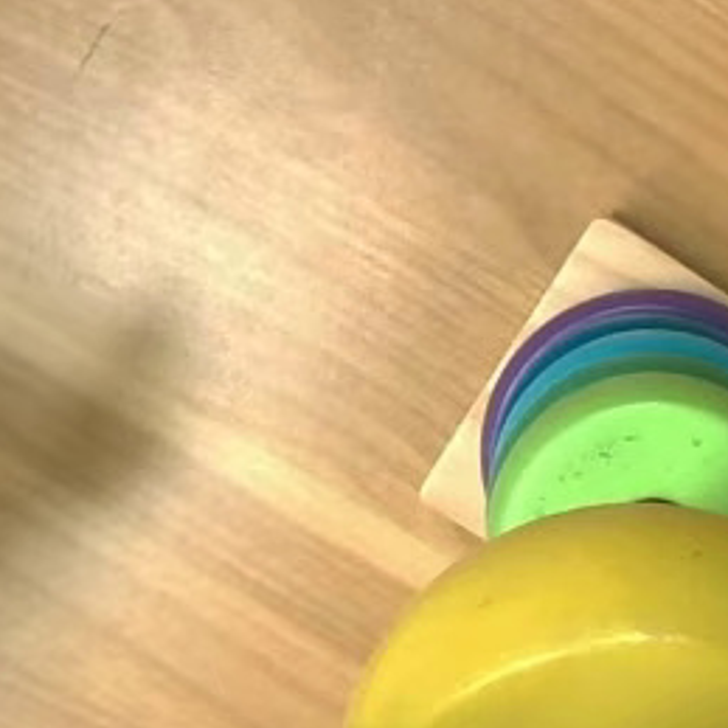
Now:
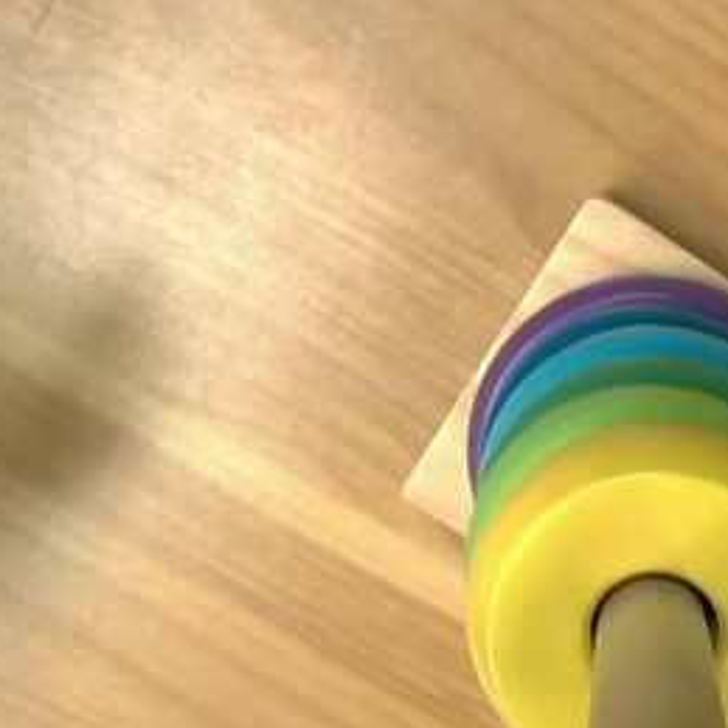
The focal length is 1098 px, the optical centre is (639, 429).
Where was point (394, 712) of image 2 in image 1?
hidden
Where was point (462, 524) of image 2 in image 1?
[476, 525]
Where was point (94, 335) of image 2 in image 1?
[131, 348]
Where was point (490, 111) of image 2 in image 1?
[503, 138]
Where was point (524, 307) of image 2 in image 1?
[533, 320]
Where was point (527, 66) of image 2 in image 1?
[537, 97]
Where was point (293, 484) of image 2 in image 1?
[315, 489]
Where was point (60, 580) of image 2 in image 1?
[93, 580]
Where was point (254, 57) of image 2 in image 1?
[285, 89]
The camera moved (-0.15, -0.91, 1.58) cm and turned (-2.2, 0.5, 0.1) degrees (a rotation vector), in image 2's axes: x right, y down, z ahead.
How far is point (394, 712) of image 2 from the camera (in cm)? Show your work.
Match in image 1: hidden, so can't triangulate
Depth by eye ~ 28.7 cm
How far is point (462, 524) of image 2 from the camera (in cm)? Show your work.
Match in image 1: (476, 525)
Lens distortion: small
With the camera's turn undone = (476, 525) rotated by (2.2, -0.5, -0.1) degrees = (467, 483)
Disparity in y = 483 - 524 = -41 px
Pixels from centre = 483 - 429 = 54 px
Depth = (focal length * move down - pixels from centre * move ahead) / disparity = (1098 * (-0.91) - 54 * 1.58) / (-41) = (-999.18 - 85.32) / (-41) = -1084.5 / (-41) = 26.5 cm
